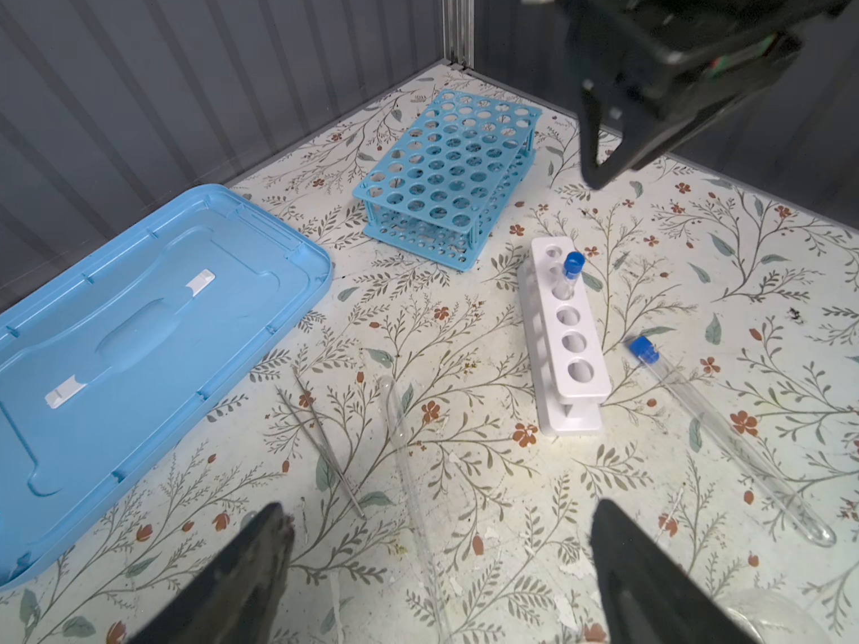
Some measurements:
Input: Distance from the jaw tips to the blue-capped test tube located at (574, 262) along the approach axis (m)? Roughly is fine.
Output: 0.19 metres
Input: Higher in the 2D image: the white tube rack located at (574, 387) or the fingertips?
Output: the white tube rack located at (574, 387)
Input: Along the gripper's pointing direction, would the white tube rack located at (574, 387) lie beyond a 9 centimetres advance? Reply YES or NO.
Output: YES
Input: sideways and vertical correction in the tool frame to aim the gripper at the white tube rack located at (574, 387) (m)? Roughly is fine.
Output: 0.10 metres right; 0.07 metres down
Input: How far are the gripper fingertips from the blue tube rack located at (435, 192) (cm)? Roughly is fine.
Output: 31 centimetres
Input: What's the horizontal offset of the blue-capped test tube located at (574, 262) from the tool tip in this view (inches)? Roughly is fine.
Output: 4 inches right
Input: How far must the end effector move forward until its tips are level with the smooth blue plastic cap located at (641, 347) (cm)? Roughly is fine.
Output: 20 centimetres
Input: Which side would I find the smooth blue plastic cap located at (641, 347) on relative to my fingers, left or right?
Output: right
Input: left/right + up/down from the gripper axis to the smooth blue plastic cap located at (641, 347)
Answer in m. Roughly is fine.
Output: 0.17 metres right; 0.08 metres down
